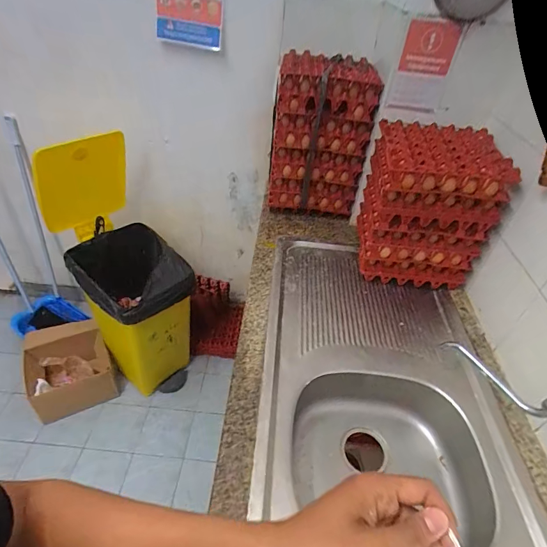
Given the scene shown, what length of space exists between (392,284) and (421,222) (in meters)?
0.199

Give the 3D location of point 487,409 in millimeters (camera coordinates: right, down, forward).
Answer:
(444, 282, 757)

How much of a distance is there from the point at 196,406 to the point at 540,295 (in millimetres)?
1343

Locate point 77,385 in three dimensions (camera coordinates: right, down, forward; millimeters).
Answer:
(-859, 487, 1598)

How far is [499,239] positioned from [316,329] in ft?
1.609

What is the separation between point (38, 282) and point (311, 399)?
1854mm

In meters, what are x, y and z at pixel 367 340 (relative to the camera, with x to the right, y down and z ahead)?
(0.232, 0.166, 0.898)

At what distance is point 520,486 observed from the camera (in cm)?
65.4

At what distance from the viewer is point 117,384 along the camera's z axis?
161.3cm

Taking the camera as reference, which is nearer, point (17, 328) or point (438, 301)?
point (438, 301)

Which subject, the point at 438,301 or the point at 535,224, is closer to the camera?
the point at 535,224

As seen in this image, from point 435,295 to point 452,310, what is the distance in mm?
62

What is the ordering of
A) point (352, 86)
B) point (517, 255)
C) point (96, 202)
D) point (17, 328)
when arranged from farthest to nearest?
point (17, 328), point (96, 202), point (352, 86), point (517, 255)

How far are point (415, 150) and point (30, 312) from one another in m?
1.979

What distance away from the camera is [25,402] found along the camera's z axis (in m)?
1.613

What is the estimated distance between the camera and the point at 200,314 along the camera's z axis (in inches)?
69.28

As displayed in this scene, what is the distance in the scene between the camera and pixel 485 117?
0.953 m

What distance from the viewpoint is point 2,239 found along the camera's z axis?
196.6 centimetres

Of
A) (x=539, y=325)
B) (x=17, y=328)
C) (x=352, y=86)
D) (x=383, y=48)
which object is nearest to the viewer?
(x=539, y=325)

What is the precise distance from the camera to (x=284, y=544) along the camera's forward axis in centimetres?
26.4

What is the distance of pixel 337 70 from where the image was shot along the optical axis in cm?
97.1

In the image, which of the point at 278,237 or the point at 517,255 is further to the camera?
the point at 278,237

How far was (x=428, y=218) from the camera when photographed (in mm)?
893
